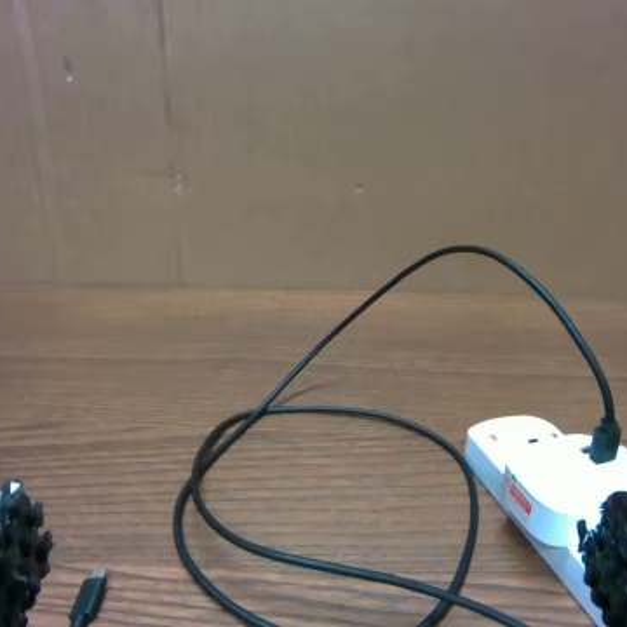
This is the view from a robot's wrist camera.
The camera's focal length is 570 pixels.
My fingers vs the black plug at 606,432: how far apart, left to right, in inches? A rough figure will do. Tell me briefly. I'd say 6 inches right.
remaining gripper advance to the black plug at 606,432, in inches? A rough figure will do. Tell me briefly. That'd be 6 inches.
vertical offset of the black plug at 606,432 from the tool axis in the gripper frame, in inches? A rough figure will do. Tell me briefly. Shift 4 inches down.
